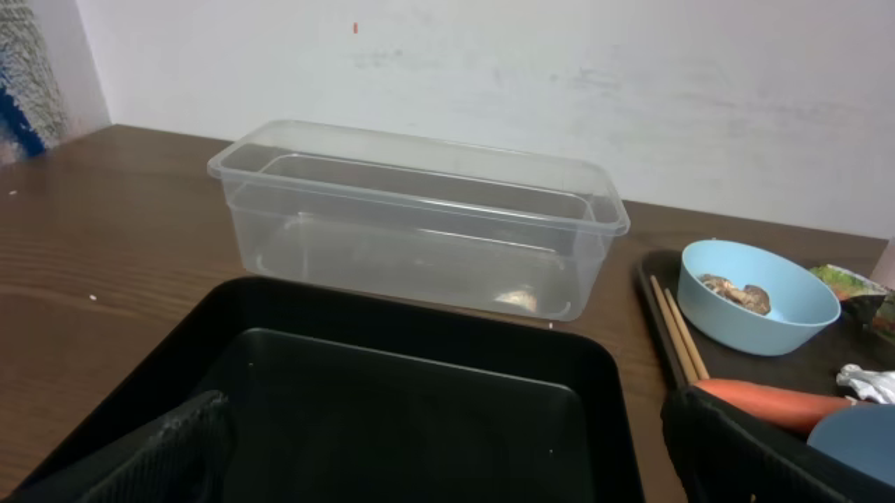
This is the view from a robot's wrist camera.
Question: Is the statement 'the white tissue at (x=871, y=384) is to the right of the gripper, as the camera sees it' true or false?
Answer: true

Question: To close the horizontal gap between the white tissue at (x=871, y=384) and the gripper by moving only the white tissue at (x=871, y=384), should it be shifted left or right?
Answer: left

